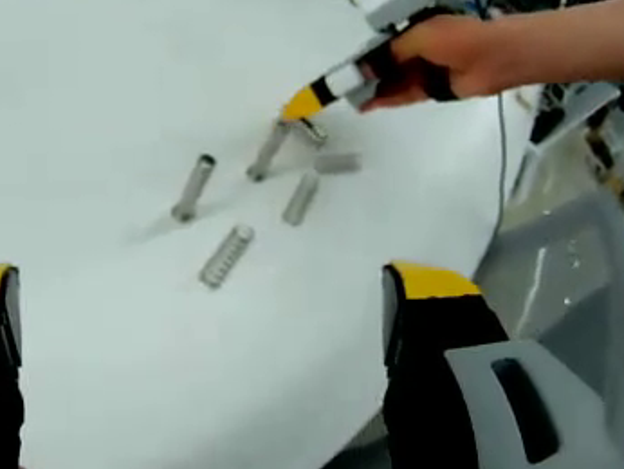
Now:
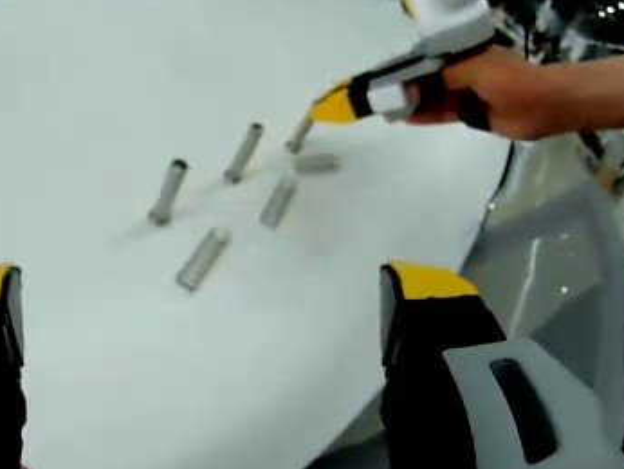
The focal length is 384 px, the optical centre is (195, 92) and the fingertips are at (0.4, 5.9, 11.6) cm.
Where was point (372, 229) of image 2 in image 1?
[391, 229]
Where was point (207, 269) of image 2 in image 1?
[230, 266]
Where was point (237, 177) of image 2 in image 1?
[260, 174]
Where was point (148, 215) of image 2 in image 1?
[171, 211]
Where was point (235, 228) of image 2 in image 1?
[257, 225]
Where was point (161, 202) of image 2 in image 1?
[185, 198]
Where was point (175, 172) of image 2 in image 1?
[202, 167]
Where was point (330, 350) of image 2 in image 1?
[342, 349]
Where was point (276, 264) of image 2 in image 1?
[298, 262]
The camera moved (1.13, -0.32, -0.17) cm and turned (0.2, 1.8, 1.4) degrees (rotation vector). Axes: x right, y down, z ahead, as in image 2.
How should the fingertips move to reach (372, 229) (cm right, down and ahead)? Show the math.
Match in image 1: (391, 229)
Lens distortion: too large to triangulate
Estimated depth: about 31.3 cm
Right of the camera: about 16.4 cm
Down from the camera: about 12.8 cm
From the fingertips = (right, down, depth) - fingertips = (16.4, 12.8, 31.3) - (0.4, 5.9, 11.6) = (16.0, 6.9, 19.7) cm
Is that point where the fingertips would close? no
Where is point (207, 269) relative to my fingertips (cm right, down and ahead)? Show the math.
Match in image 1: (230, 266)
Lens distortion: too large to triangulate
Estimated depth: about 24.0 cm
Right of the camera: about 0.8 cm
Down from the camera: about 12.0 cm
From the fingertips = (right, down, depth) - fingertips = (0.8, 12.0, 24.0) - (0.4, 5.9, 11.6) = (0.4, 6.1, 12.4) cm
Is that point where the fingertips would close? no
